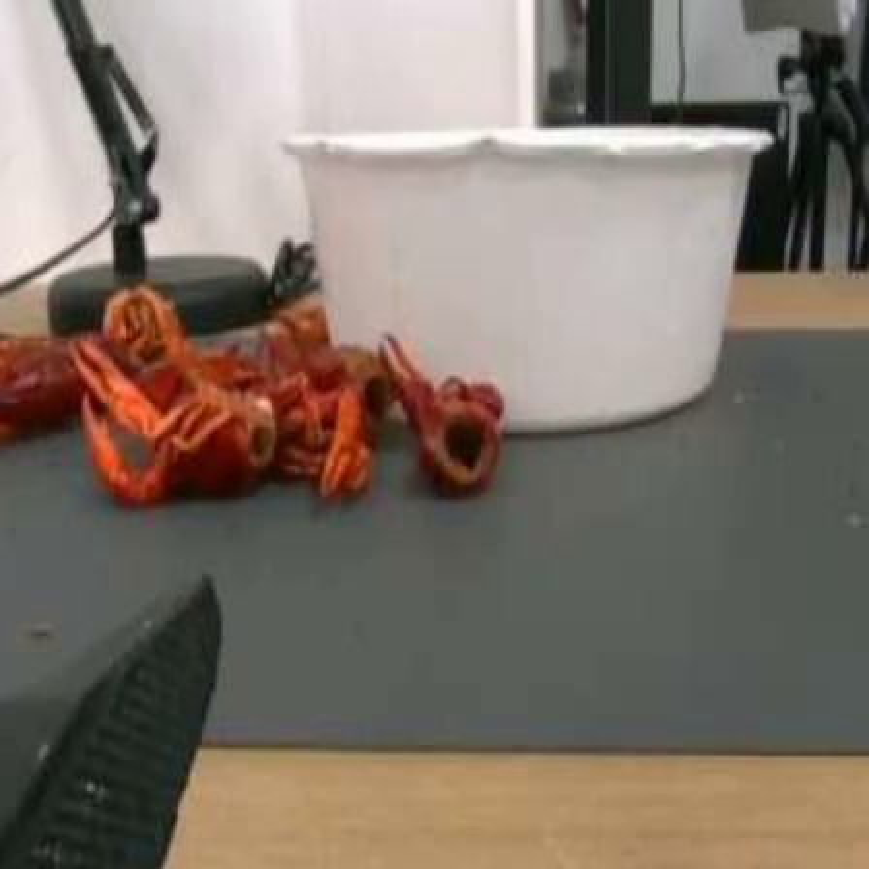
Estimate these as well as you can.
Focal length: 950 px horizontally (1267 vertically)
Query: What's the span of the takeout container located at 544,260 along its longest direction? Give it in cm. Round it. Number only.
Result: 18
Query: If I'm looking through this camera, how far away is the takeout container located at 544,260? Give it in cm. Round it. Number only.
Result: 37
